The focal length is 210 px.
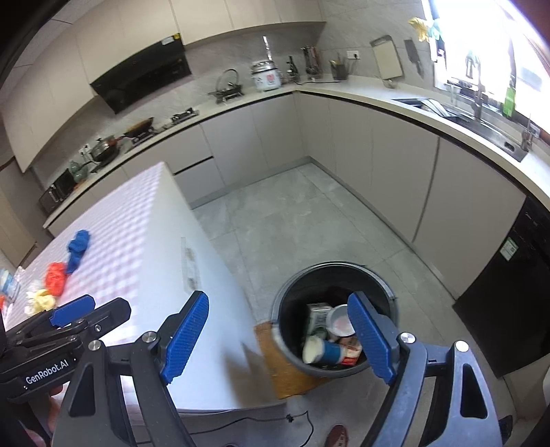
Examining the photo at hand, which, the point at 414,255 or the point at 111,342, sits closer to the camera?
the point at 111,342

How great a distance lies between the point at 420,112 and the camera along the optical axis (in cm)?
59.4

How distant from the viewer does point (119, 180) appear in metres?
1.394

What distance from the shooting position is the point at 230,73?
1.581 m

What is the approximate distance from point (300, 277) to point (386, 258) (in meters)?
0.920

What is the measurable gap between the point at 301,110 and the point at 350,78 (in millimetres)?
592

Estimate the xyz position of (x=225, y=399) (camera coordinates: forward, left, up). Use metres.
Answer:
(0.305, 0.096, -0.311)

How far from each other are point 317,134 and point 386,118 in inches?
31.63

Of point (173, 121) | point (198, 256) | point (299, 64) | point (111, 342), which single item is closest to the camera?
point (111, 342)

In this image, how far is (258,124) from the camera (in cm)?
158.2

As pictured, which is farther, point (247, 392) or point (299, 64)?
point (299, 64)

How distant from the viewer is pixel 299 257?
1.280 meters

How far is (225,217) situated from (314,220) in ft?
2.401

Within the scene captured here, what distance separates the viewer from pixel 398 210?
1054 mm

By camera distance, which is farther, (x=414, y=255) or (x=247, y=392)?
(x=414, y=255)

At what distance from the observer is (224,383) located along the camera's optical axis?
0.344m

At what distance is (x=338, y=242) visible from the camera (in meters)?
1.286

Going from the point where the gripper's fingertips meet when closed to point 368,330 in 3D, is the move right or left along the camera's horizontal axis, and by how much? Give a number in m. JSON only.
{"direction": "right", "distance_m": 0.039}

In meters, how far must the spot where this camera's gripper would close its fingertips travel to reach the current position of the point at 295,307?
0.345

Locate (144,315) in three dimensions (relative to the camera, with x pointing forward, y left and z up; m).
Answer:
(0.220, 0.171, -0.102)

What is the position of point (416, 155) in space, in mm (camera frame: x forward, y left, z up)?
(736, -633, 365)

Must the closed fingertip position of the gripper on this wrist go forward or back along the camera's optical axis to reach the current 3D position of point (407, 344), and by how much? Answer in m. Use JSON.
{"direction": "back", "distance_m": 0.067}

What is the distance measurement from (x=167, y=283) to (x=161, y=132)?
156.1 cm

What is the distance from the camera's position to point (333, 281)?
0.451m

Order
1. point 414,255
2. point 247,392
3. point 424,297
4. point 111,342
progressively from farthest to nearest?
1. point 414,255
2. point 424,297
3. point 247,392
4. point 111,342

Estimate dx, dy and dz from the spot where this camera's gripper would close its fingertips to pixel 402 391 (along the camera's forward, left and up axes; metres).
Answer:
(-0.086, -0.038, -0.012)

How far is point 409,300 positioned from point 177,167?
190.4cm
